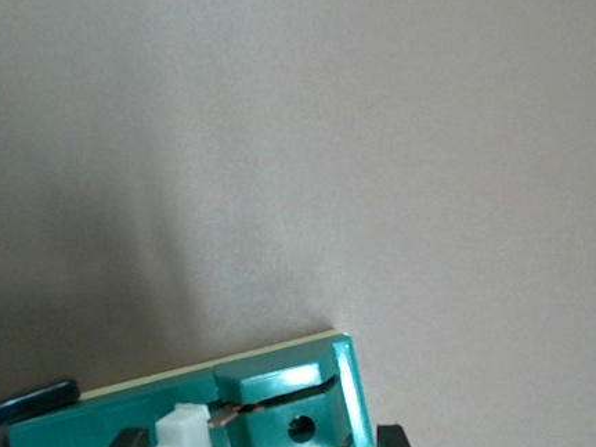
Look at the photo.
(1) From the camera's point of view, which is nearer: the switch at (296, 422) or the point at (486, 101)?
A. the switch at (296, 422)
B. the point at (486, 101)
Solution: A. the switch at (296, 422)
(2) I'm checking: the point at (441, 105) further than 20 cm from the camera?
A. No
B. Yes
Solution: B. Yes
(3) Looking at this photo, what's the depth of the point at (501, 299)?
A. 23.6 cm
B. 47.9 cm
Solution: A. 23.6 cm
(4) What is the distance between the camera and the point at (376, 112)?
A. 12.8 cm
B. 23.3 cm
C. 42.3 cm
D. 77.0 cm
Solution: B. 23.3 cm
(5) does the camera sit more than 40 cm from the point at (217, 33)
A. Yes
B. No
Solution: B. No
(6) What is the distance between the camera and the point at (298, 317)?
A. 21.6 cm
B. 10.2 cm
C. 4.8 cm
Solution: A. 21.6 cm
